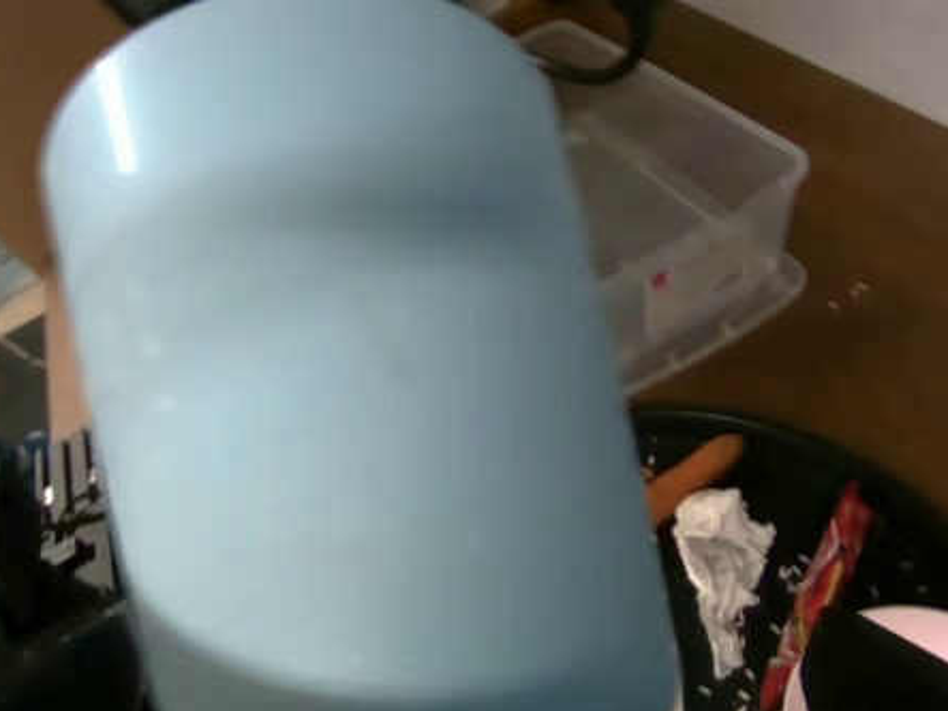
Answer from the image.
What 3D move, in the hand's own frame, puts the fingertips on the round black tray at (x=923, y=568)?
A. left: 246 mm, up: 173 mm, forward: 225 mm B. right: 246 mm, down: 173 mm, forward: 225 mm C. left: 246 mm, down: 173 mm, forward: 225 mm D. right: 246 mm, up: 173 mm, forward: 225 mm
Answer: B. right: 246 mm, down: 173 mm, forward: 225 mm
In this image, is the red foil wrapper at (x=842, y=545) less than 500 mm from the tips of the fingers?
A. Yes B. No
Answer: A. Yes
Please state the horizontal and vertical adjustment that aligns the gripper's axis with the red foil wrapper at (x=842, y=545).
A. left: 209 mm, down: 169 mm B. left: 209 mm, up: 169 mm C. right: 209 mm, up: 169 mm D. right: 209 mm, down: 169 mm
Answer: D. right: 209 mm, down: 169 mm
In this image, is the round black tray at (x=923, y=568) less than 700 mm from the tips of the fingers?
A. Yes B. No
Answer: A. Yes
